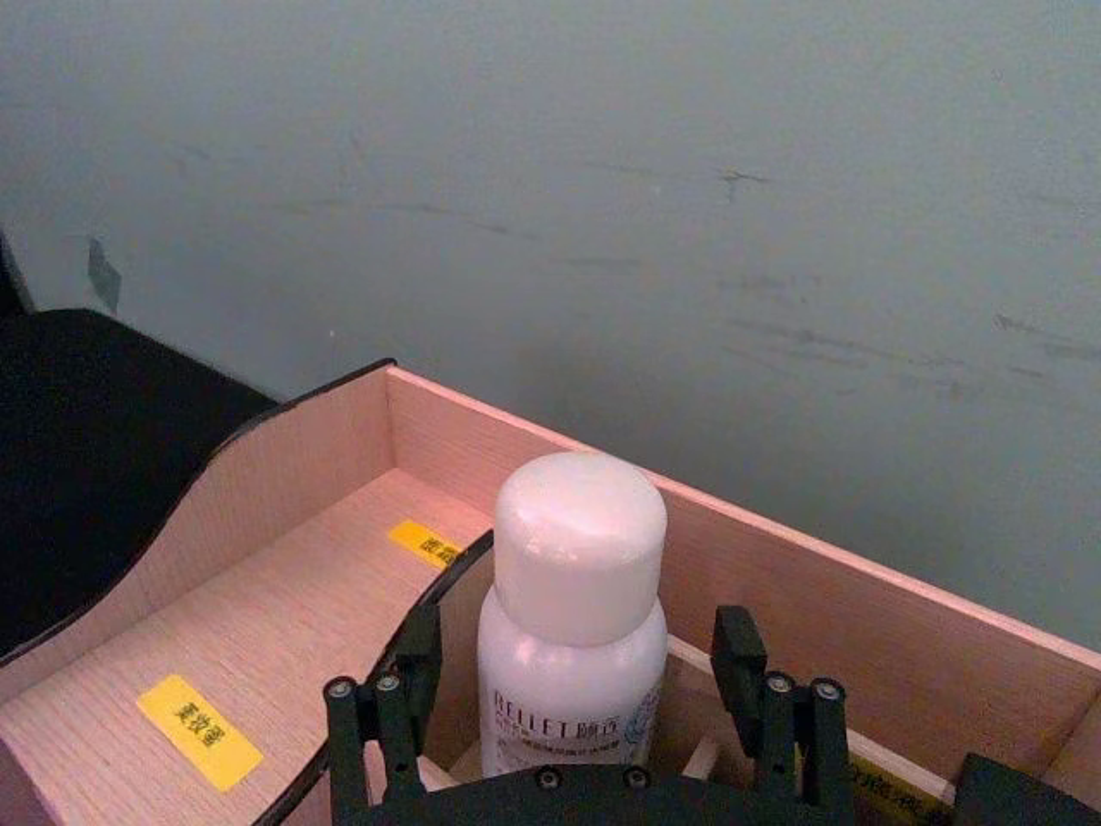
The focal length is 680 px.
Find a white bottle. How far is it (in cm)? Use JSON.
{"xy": [572, 628], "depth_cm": 13.4}
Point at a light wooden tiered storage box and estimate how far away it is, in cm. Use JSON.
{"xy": [272, 585], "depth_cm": 26.0}
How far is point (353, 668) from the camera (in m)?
0.229
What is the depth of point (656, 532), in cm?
13.4
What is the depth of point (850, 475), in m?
0.296
